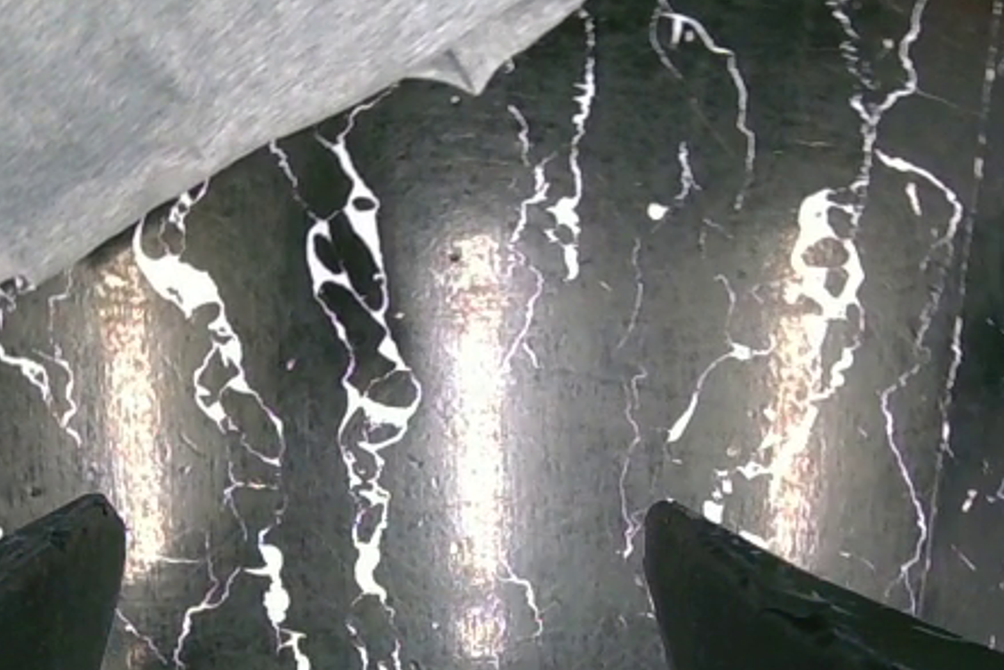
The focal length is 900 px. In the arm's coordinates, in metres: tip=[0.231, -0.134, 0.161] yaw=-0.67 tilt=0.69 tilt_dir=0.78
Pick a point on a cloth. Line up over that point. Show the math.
Cloth: at (28, 42)
Spot straight below the gripper: (348, 379)
Gap right in the picture ≈ -0.090 m
Gap up in the picture ≈ 0.099 m
Picture right, in the arm's axes = (cos(yaw), sin(yaw)) = (cos(-0.67), sin(-0.67)) = (0.784, -0.621)
Picture up, in the arm's axes = (-sin(yaw), cos(yaw)) = (0.621, 0.784)
Move = gap right · picture right + gap up · picture up = -0.090 · (0.784, -0.621) + 0.099 · (0.621, 0.784) = (-0.009, 0.134) m
New position = tip + move = (0.231, -0.134) + (-0.009, 0.134) = (0.222, 0.000) m
Distance to move = √((-0.009)² + 0.134²) = 0.134 m
Already lined up (within 0.02 m)? 0.134 ≥ 0.02, so no
